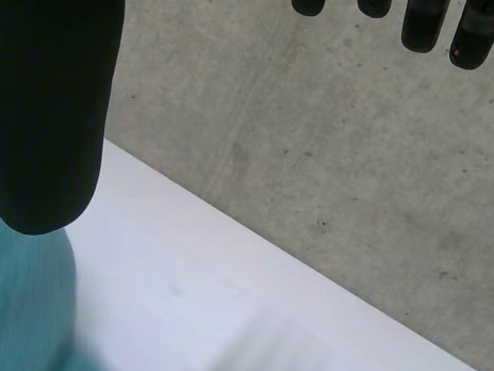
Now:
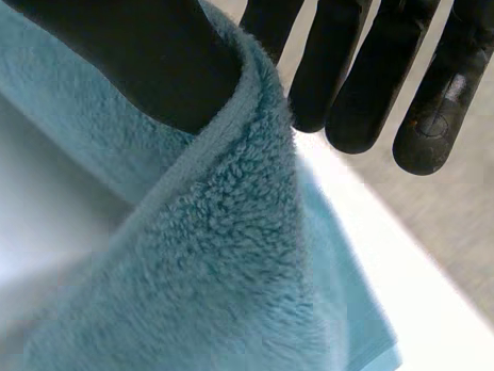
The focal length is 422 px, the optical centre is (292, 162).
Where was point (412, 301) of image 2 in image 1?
out of view
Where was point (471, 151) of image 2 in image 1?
[385, 207]
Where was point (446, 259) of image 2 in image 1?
[399, 310]
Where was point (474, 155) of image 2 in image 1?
[388, 209]
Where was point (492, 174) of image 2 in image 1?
[410, 221]
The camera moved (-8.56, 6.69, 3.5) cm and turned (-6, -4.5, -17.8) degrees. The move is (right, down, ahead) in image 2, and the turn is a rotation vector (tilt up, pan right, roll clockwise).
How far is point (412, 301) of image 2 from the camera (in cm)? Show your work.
In image 1: out of view, so can't triangulate
Depth by eye ~ 50.5 cm
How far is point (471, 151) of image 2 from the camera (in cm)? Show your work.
In image 1: (385, 207)
Lens distortion: small
Without the rotation = (385, 207) rotated by (6, 4.5, 17.8) degrees = (407, 195)
Disparity in x = 407 - 471 = -64 px
Pixels from centre = 407 - 292 = 115 px
Depth = (focal length * move right - pixels from centre * move ahead) / disparity = (422 * (-8.56) - 115 * 3.5) / (-64) = (-3612.32 - 402.5) / (-64) = -4014.82 / (-64) = 62.7 cm
